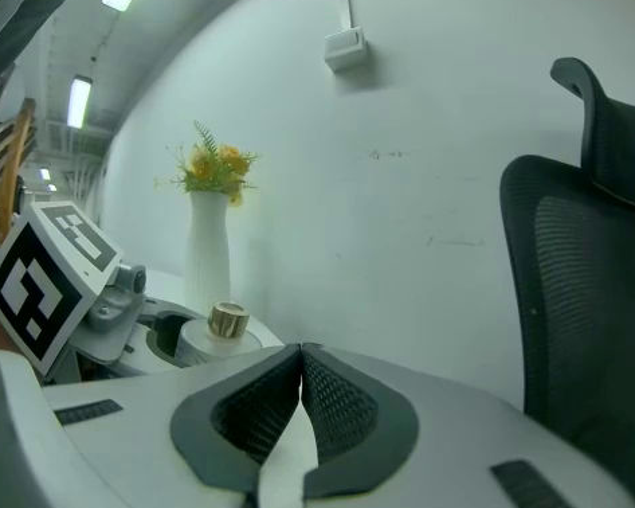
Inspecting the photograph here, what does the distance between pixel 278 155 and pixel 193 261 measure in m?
0.282

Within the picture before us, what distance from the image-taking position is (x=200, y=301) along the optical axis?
0.317 meters

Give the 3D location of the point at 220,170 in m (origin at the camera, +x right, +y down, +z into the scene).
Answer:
(-0.157, -0.136, 0.292)

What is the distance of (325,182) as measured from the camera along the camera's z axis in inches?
14.31

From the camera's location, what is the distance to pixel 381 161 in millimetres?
314

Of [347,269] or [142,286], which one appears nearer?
[142,286]

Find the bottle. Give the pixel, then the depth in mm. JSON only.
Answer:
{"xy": [227, 325], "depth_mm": 140}

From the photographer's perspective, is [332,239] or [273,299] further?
[273,299]

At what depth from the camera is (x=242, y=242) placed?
47.5 cm

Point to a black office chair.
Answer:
[614, 296]

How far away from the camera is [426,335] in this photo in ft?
0.984

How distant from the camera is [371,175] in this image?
324 millimetres

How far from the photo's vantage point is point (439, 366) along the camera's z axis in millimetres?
290

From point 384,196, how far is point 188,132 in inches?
30.03

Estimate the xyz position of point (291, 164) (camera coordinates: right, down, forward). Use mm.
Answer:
(-52, -186, 396)

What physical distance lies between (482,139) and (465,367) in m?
0.357

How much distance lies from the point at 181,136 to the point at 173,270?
1.817ft

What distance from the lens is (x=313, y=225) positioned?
0.382m

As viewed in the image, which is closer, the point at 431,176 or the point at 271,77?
the point at 431,176
